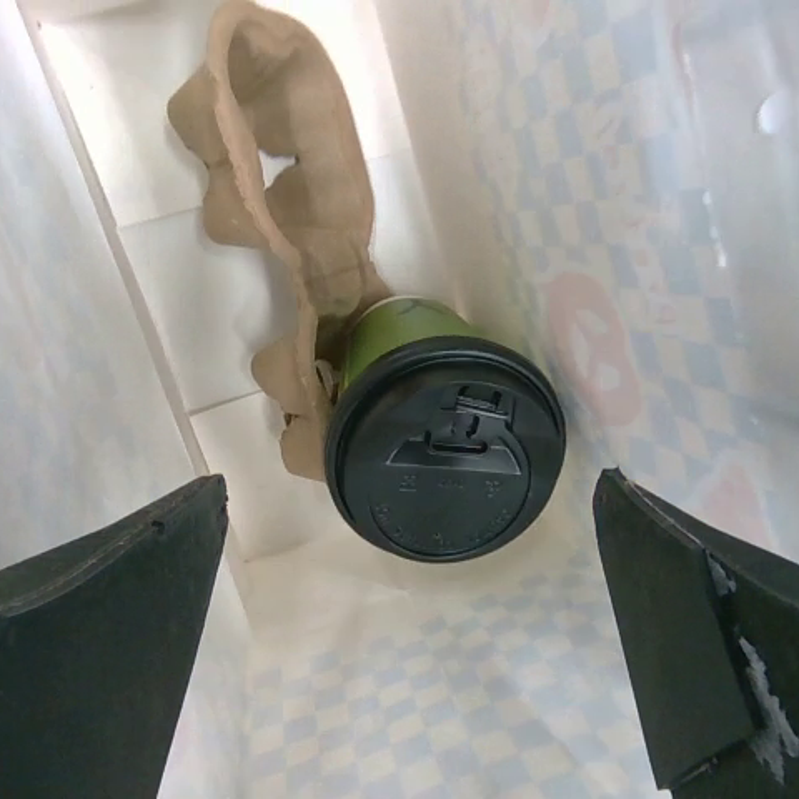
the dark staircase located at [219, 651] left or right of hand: Not visible.
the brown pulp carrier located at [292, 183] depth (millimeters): 293
